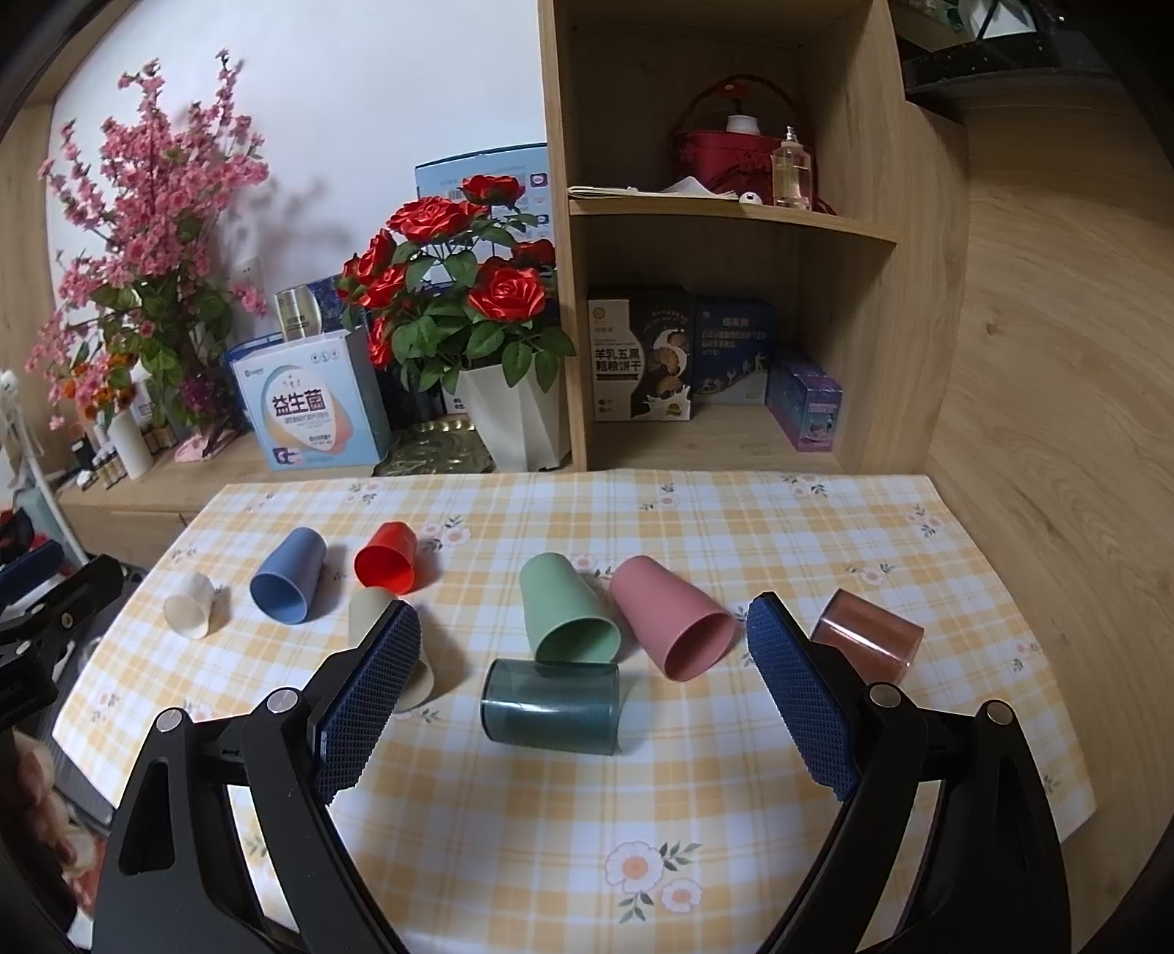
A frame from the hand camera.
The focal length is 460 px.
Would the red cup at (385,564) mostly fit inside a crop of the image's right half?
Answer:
no
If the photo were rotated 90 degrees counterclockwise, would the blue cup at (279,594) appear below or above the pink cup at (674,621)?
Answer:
below
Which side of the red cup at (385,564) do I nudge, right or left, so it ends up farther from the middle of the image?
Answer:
right
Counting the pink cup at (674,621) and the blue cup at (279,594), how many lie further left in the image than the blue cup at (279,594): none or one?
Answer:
none
